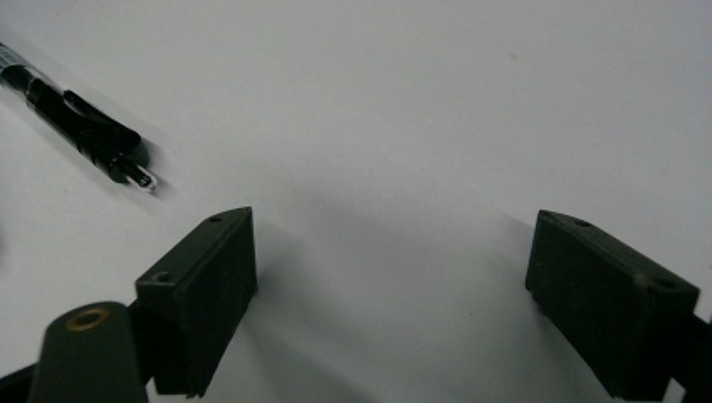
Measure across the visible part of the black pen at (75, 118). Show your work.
Actual size: about 1.4 cm
Edges: (62, 134), (88, 103)
Size in the image = sqrt((88 - 62)^2 + (134 - 103)^2) = 40 px
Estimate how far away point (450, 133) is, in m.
0.13
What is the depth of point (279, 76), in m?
0.14
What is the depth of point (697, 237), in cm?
10.9
